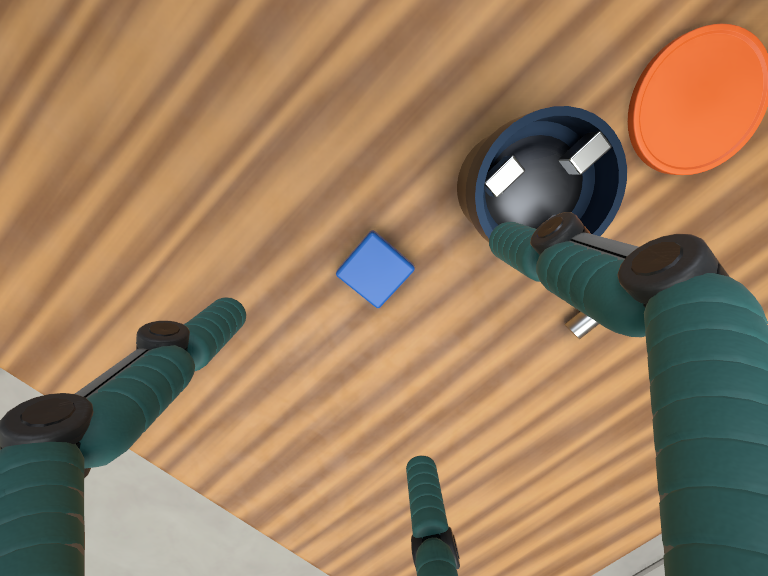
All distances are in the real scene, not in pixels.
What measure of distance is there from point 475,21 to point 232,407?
476mm

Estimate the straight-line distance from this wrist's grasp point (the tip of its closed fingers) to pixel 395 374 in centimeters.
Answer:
26.5

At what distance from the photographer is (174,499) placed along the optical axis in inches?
61.01

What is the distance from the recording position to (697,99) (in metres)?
0.324

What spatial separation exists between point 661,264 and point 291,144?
1.090ft

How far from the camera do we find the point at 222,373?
414 mm

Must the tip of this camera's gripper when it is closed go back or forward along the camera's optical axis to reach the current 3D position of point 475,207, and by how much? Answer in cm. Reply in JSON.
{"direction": "forward", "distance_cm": 10.2}

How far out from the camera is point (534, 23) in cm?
30.9

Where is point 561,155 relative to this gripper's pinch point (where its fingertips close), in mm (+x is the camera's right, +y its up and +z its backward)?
(138, 131, -111)

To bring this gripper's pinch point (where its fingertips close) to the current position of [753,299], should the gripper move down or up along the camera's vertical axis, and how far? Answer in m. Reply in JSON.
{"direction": "up", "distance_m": 0.026}

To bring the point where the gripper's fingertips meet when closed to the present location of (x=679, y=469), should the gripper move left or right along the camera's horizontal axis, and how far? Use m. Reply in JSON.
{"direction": "right", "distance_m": 0.036}

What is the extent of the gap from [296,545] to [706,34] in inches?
29.19

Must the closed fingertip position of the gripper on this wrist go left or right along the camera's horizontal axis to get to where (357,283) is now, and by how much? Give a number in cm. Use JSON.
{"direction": "left", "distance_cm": 2.8}

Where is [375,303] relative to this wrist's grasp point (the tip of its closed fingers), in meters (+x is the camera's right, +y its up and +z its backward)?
(-0.010, 0.012, -0.206)

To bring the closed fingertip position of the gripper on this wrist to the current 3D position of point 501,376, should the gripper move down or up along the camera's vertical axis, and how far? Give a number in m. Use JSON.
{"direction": "down", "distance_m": 0.078}

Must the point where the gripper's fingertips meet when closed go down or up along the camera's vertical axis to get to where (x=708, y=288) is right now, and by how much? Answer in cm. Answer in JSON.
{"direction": "up", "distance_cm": 2.8}

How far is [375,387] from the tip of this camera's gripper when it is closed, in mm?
275

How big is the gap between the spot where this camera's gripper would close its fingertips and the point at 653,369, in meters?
0.117

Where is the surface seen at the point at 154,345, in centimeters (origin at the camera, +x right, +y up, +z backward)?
(-7.1, -1.8, -11.0)

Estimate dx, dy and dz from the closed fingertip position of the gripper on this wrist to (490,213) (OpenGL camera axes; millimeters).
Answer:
(88, 90, -131)
